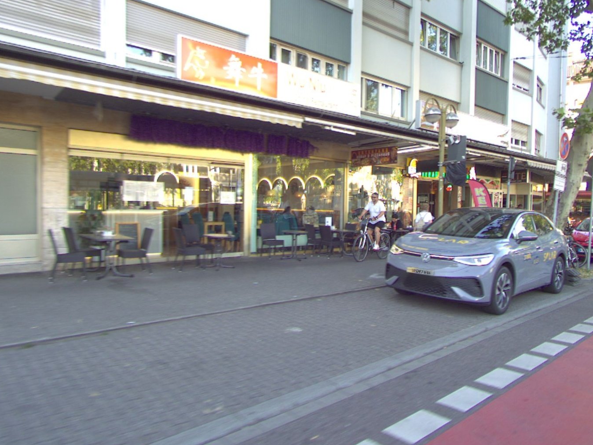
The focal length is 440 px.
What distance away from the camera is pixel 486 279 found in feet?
20.7

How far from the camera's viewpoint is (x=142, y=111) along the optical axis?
367 inches

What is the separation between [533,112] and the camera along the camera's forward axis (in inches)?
899

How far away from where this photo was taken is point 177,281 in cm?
783

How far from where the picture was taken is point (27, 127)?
8254 mm

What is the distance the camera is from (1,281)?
715cm

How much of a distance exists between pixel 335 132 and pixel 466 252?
6.43 meters

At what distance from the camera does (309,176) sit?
51.4 feet

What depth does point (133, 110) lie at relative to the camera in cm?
920

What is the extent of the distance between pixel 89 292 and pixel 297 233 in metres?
5.57

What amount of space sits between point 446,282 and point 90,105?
7508mm

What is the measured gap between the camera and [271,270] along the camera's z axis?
9.33m

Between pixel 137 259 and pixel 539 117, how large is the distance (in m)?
22.9

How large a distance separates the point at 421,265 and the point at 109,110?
6.91 m

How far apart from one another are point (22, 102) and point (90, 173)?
23.1 feet

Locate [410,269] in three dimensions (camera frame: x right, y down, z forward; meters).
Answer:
(1.80, 0.71, 6.93)

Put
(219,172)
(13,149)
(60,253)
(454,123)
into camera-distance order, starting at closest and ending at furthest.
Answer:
1. (60,253)
2. (13,149)
3. (454,123)
4. (219,172)

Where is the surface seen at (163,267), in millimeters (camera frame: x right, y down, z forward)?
(-2776, 899, 9098)

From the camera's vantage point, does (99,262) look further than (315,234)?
No

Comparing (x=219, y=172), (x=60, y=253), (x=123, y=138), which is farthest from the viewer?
(x=219, y=172)

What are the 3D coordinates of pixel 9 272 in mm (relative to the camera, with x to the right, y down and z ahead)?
(-5272, 875, 7995)

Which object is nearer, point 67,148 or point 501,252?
point 501,252

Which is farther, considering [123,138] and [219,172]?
[219,172]
